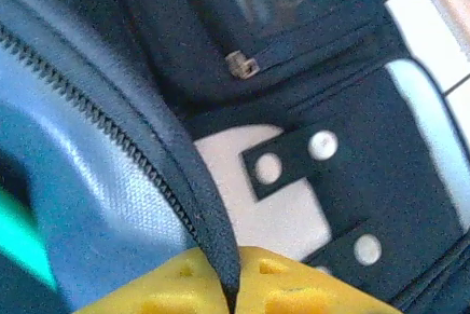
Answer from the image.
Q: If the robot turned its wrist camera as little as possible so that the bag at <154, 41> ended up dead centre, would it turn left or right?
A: left
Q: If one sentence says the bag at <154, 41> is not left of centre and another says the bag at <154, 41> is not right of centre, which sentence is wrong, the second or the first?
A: the first
